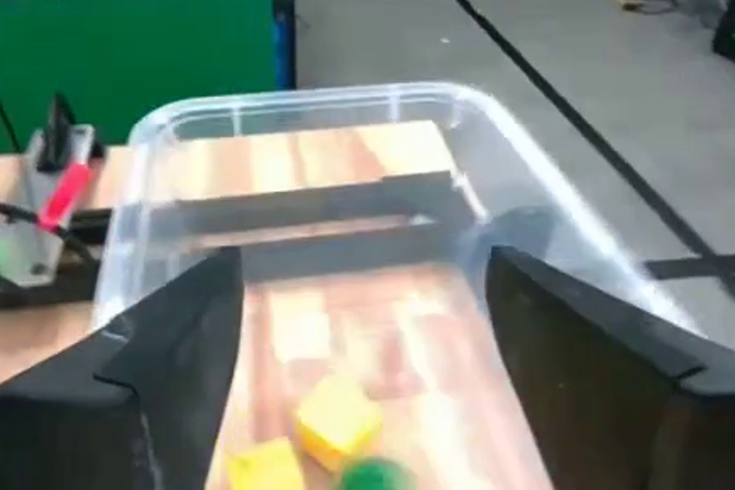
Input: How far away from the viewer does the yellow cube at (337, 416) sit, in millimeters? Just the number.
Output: 275
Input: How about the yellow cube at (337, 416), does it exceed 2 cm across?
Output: yes
